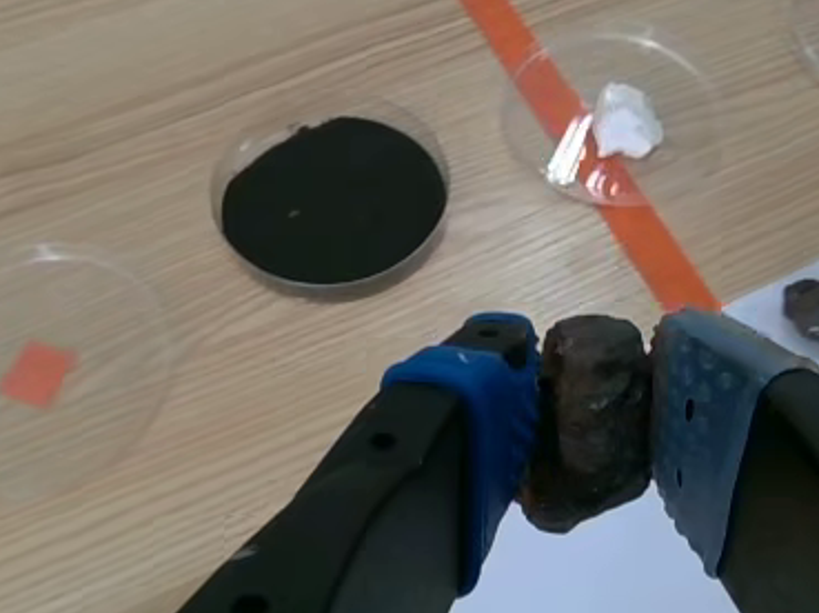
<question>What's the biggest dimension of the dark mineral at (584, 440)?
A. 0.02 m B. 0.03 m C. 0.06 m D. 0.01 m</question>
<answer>B. 0.03 m</answer>
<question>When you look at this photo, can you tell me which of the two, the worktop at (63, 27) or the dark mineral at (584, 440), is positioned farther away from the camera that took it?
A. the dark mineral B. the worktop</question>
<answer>B. the worktop</answer>
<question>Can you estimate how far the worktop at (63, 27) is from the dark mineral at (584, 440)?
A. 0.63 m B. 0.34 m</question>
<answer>B. 0.34 m</answer>
